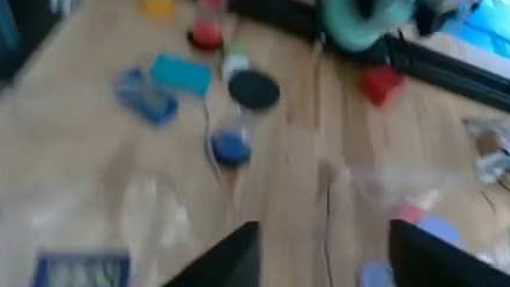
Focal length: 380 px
A lid slides in horizontally and hides the red plug at (380, 82) only after hiding the blue block at (182, 74). From which side of the image does it enter: right or left?
Left
When pixel columns are numbered from the right, which object has the smaller column index, the red plug at (380, 82) or the blue block at (182, 74)?
The red plug
